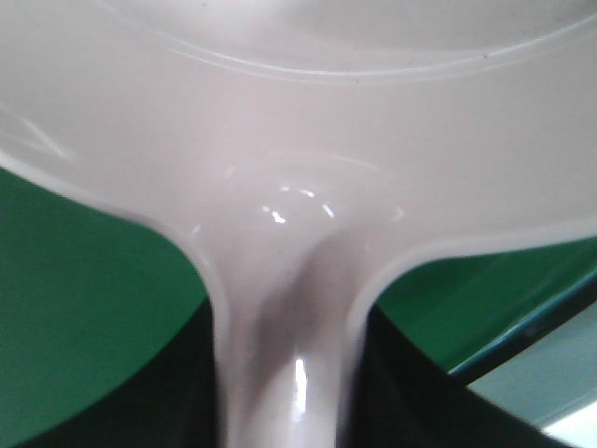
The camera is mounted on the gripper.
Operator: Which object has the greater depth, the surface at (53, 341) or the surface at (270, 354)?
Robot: surface at (53, 341)
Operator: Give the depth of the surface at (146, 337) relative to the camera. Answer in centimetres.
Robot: 24.5
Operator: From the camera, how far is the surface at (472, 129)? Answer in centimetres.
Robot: 11.0
